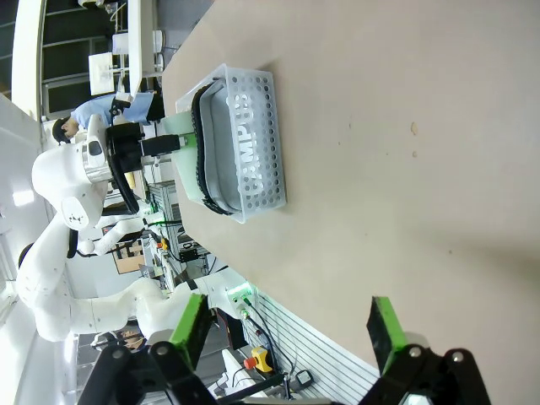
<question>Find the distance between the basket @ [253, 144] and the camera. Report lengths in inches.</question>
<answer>Looks like 15.7 in.</answer>
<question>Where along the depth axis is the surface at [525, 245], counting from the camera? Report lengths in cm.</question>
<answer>Depth: 16.4 cm.</answer>
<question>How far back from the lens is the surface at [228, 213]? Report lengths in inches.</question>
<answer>Roughly 16.5 in from the viewpoint.</answer>
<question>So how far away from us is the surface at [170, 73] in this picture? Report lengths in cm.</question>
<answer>Its depth is about 88.5 cm.</answer>
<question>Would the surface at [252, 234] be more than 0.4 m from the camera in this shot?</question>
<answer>Yes</answer>
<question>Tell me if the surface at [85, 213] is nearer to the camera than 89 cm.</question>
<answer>Yes</answer>
